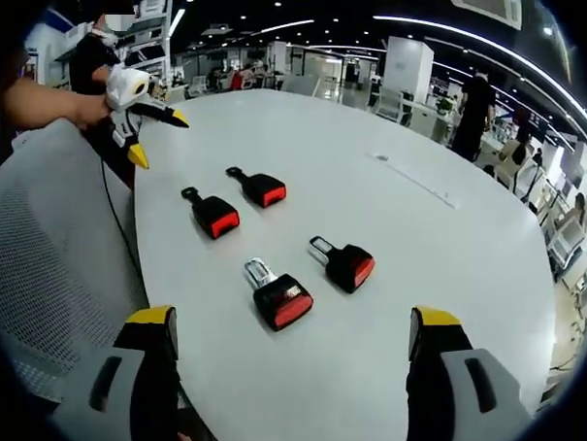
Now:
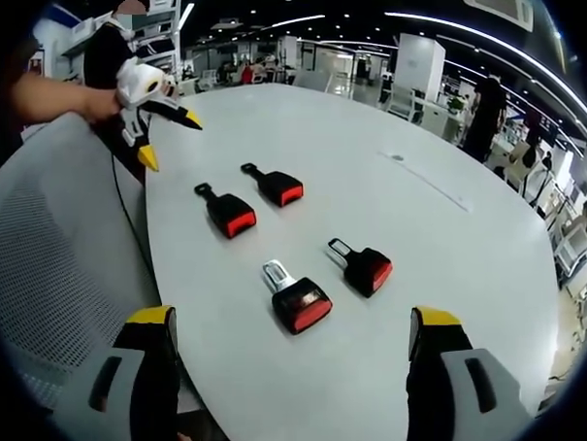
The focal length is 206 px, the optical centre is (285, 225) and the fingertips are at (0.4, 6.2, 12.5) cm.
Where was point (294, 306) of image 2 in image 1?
[276, 302]
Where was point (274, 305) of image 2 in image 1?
[255, 302]
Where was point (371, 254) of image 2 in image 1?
[352, 251]
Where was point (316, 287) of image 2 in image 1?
[297, 283]
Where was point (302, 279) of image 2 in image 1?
[282, 275]
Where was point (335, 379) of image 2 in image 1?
[319, 376]
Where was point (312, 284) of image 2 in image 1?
[293, 280]
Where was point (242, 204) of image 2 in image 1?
[226, 206]
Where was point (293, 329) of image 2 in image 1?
[274, 325]
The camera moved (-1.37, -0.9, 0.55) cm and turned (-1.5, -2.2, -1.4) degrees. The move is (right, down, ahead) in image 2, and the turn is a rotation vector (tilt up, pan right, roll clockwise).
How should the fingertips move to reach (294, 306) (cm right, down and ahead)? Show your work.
Match in image 1: (276, 302)
Lens distortion: too large to triangulate
Estimated depth ≈ 19.8 cm
Right of the camera ≈ 1.0 cm
Down from the camera ≈ 8.2 cm
Offset = (right, down, depth) − fingertips = (1.0, 8.2, 19.8) − (0.4, 6.2, 12.5) = (0.6, 2.0, 7.3) cm
Between the fingers? no
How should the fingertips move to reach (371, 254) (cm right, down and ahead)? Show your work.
Match in image 1: (352, 251)
Lens distortion: too large to triangulate
Estimated depth ≈ 24.4 cm
Right of the camera ≈ 10.9 cm
Down from the camera ≈ 3.7 cm
Offset = (right, down, depth) − fingertips = (10.9, 3.7, 24.4) − (0.4, 6.2, 12.5) = (10.5, -2.5, 11.9) cm
Between the fingers? no
